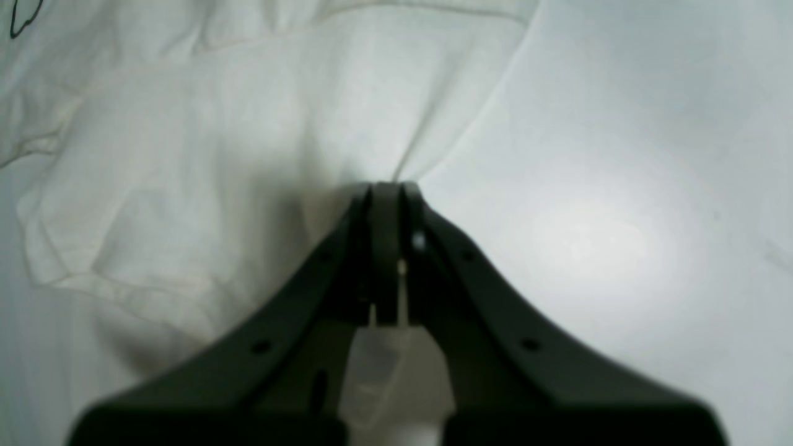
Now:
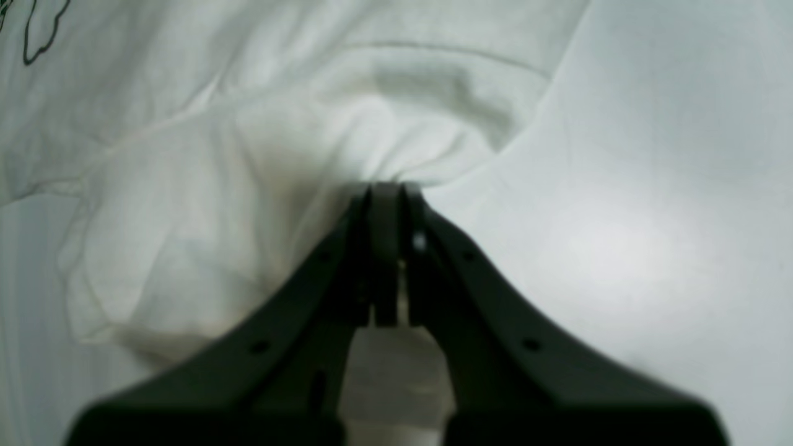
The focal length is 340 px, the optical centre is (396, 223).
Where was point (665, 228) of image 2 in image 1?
[610, 189]
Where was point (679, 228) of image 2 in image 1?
[623, 188]
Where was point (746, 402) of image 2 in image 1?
[686, 349]
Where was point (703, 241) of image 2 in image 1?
[645, 200]
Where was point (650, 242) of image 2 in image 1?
[597, 202]
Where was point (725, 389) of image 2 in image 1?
[666, 338]
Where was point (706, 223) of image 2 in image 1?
[647, 183]
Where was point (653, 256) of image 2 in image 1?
[600, 216]
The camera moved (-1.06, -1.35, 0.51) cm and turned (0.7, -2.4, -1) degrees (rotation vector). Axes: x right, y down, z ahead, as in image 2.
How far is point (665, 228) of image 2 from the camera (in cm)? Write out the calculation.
Same point in image 1: (610, 189)
Lens distortion: small
Corrected for the turn = (610, 189) rotated by (-0.7, 2.4, 1) degrees = (631, 196)
Shift in x = 631 - 665 = -34 px
Pixels from centre = 631 - 396 = 235 px
Depth = (focal length × move right - pixels from centre × move ahead) / shift = (340 × (-1.06) - 235 × 0.51) / (-34) = (-360.4 - 119.85) / (-34) = -480.25 / (-34) = 14.1 cm
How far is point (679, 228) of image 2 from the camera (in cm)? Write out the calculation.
Same point in image 1: (623, 188)
Lens distortion: small
Corrected for the turn = (623, 188) rotated by (-0.7, 2.4, 1) degrees = (644, 195)
Shift in x = 644 - 679 = -35 px
Pixels from centre = 644 - 396 = 248 px
Depth = (focal length × move right - pixels from centre × move ahead) / shift = (340 × (-1.06) - 248 × 0.51) / (-35) = (-360.4 - 126.48) / (-35) = -486.88 / (-35) = 13.9 cm
